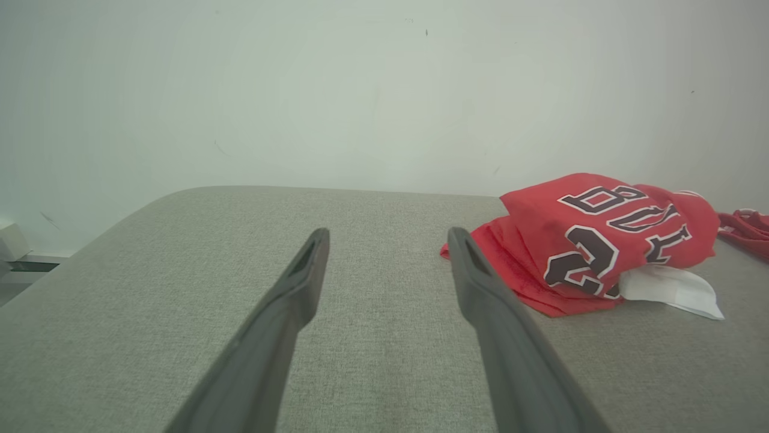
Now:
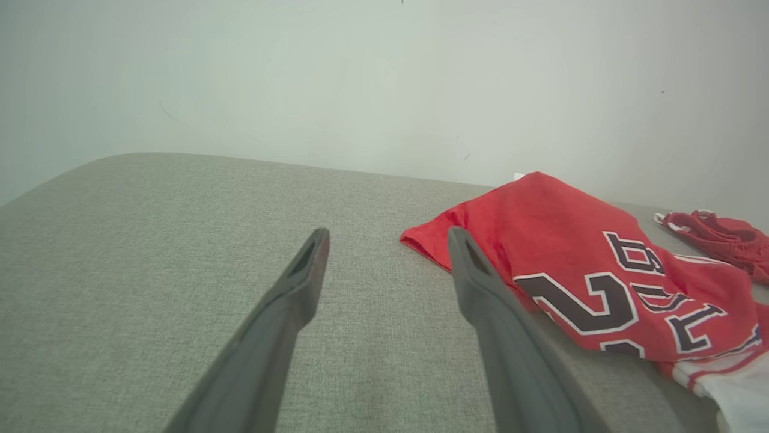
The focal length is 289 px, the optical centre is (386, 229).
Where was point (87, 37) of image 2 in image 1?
[153, 90]
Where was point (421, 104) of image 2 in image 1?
[449, 125]
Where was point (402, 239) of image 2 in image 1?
[442, 253]
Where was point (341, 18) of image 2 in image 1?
[371, 55]
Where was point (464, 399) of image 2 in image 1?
hidden
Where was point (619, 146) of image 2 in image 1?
[653, 149]
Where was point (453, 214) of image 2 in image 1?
[487, 226]
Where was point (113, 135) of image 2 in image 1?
[175, 172]
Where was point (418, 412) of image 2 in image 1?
[472, 406]
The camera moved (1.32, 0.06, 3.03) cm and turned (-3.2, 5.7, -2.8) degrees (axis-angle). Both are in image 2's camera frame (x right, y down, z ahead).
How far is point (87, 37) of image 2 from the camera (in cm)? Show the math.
Same point in image 1: (153, 90)
Lens distortion: too large to triangulate
Estimated depth ≈ 43.6 cm
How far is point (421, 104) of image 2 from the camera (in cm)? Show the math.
Same point in image 1: (449, 125)
Lens distortion: small
Without the rotation = (449, 125) rotated by (3.2, -5.7, 2.8) degrees = (426, 111)
Shift in y = 111 - 104 = 7 px, too small to triangulate
Estimated depth ≈ 55.1 cm
